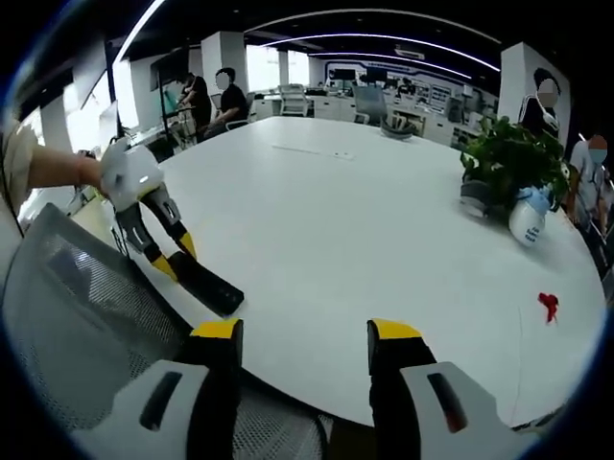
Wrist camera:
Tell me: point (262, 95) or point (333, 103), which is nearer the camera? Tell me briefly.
Point (333, 103), it seems.

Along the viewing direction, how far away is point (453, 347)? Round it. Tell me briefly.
17 centimetres or so.

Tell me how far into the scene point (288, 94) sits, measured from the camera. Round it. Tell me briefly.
Somewhere near 266 centimetres.

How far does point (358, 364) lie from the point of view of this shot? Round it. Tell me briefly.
Around 18 centimetres.

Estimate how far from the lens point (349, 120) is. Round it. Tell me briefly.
Approximately 243 centimetres.

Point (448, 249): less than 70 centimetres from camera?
yes

